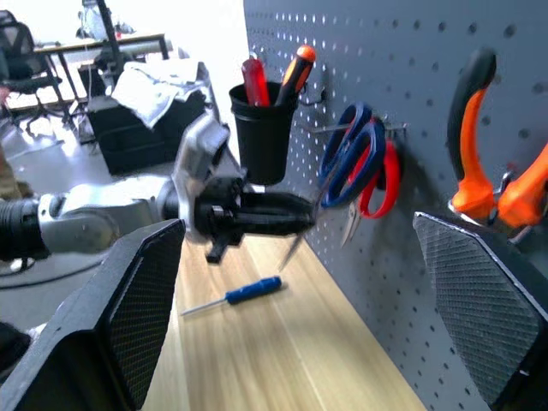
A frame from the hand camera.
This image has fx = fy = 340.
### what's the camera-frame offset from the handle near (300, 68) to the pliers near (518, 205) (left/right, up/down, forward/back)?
Right 9.3cm, down 15.0cm and back 19.7cm.

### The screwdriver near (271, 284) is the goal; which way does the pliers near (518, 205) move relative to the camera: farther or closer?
Farther.

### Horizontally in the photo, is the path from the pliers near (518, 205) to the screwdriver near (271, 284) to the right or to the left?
Left.

